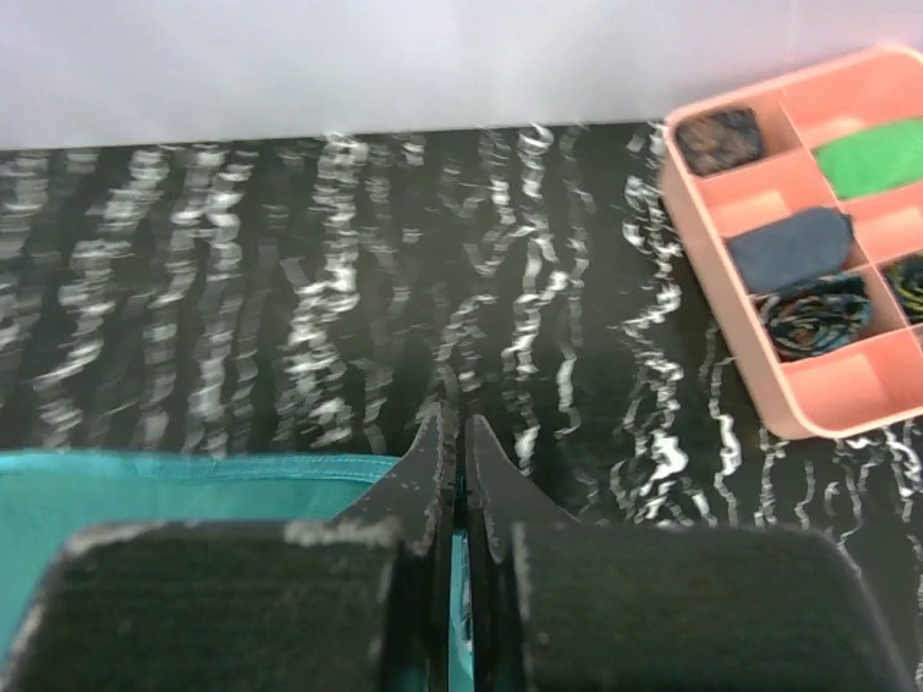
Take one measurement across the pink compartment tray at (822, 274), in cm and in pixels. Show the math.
True span ≈ 31.7 cm
Edges: (791, 74), (791, 437)
Apparent span = 437 - 74 = 363 px
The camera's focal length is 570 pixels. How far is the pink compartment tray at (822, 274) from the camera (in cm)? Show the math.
Depth = focal length · true span / apparent span = 570 · 31.7 / 363 = 49.8 cm
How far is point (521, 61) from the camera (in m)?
0.528
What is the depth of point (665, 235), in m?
0.557
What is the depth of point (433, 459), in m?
0.107
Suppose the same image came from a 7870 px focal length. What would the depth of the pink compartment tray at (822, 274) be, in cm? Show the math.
Depth = focal length · true span / apparent span = 7870 · 31.7 / 363 = 687.3 cm
